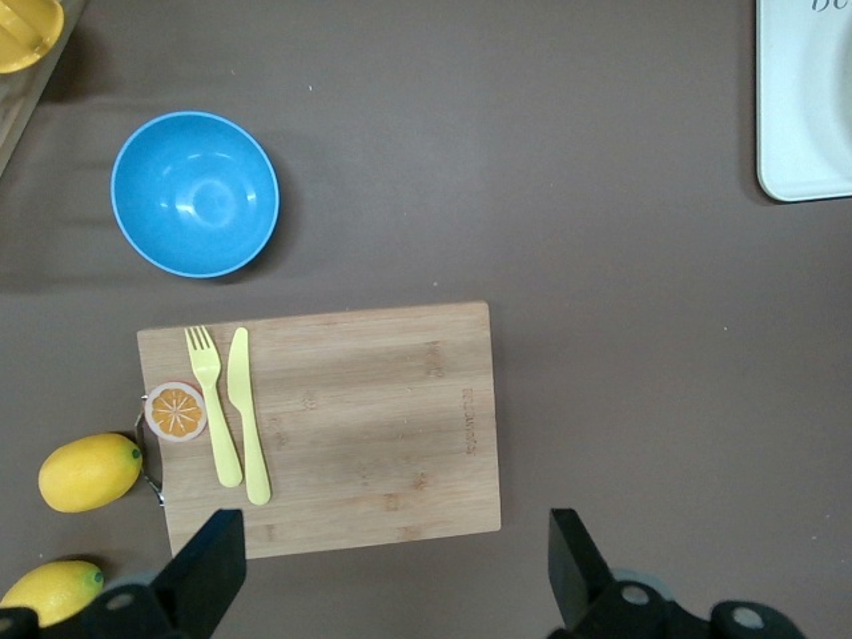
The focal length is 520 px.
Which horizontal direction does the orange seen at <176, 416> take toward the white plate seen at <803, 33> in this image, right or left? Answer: right
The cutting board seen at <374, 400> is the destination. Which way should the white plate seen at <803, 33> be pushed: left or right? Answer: left
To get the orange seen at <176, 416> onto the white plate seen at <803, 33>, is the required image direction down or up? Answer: up
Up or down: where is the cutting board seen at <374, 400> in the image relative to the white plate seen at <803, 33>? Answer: down
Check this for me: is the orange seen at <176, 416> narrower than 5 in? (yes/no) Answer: yes
